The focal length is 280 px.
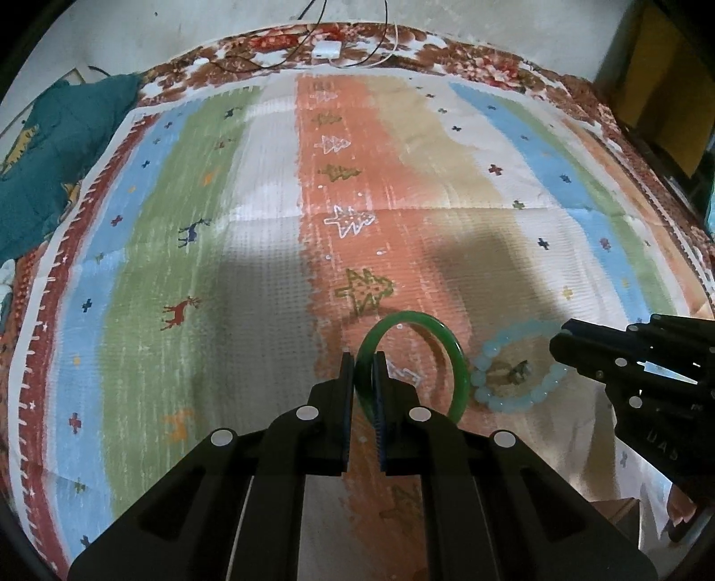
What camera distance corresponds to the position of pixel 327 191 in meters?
0.24

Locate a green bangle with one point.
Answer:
(452, 344)

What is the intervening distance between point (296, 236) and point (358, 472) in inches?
6.98

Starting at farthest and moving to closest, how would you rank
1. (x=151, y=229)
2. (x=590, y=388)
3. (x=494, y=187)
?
(x=494, y=187)
(x=151, y=229)
(x=590, y=388)

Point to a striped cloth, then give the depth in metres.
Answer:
[268,201], 0.231 metres

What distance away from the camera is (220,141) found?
285 mm

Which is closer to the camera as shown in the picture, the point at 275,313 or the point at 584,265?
the point at 275,313

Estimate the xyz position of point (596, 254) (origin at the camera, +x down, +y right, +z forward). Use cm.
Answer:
(-4.9, 28.1, 23.9)

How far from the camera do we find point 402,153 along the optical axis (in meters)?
0.29

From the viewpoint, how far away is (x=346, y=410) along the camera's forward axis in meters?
0.08

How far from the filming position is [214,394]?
0.15 meters

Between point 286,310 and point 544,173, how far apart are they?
387mm

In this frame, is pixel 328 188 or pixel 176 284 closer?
pixel 176 284

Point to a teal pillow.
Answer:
[58, 148]

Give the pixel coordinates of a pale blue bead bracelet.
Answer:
(514,402)

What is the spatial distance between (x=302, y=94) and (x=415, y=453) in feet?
1.59

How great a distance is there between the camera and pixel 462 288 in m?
0.20

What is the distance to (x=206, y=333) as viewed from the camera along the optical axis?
168 millimetres

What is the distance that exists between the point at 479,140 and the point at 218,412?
43.2 centimetres

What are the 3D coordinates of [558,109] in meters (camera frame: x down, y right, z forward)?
(-0.570, 0.600, 0.532)

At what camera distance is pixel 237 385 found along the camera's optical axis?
155 millimetres
